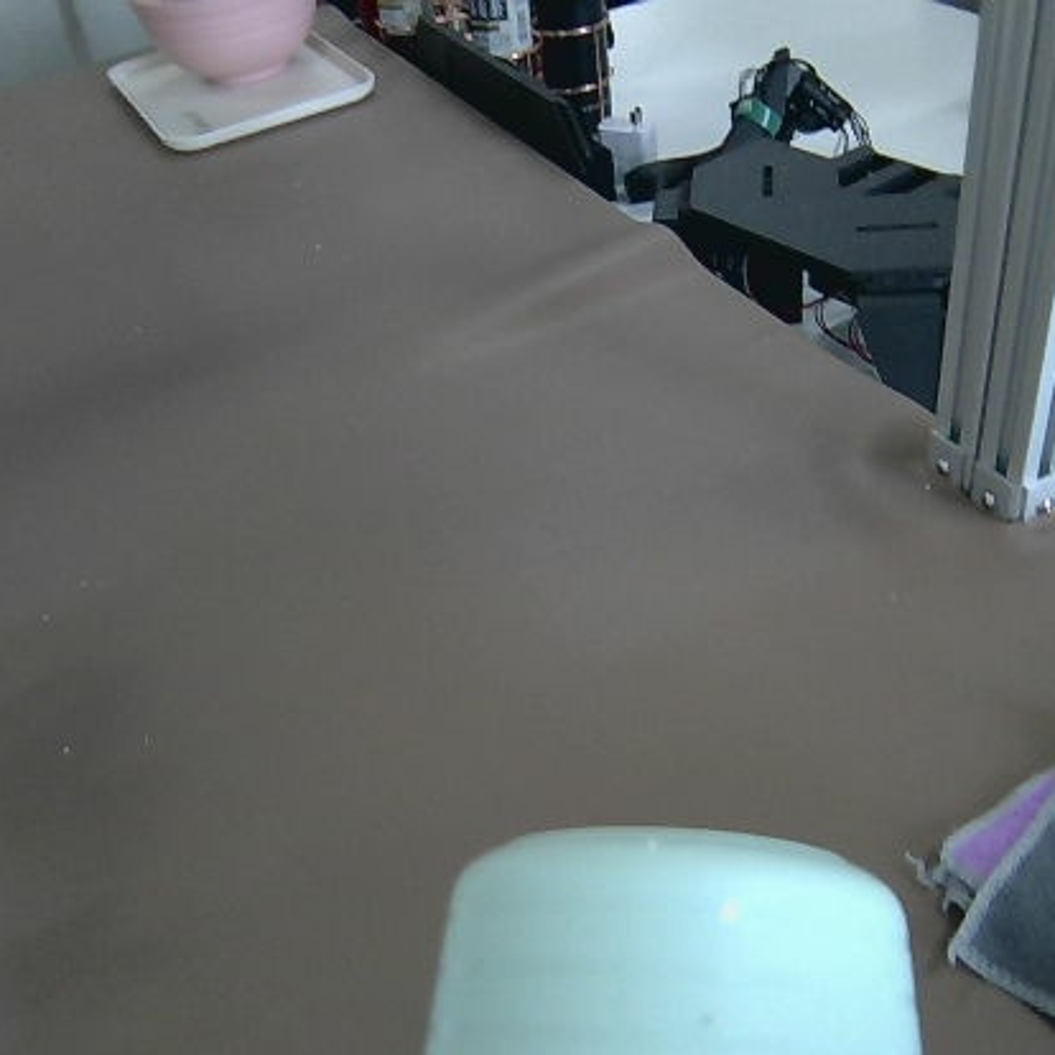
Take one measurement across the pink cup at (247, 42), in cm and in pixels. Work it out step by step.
Actual span ≈ 14.8 cm
Edge pixels: (154, 42), (301, 42)
Span in the image = 301 - 154 = 147 px
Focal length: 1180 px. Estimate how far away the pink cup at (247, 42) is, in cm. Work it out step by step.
Distance = focal length * actual span / span in the image = 1180 * 14.8 / 147 = 118.8 cm
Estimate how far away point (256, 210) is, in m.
1.00
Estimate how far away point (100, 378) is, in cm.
82.2
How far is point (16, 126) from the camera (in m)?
1.25
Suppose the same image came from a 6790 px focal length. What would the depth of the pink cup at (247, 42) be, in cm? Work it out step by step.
Distance = focal length * actual span / span in the image = 6790 * 14.8 / 147 = 683.6 cm
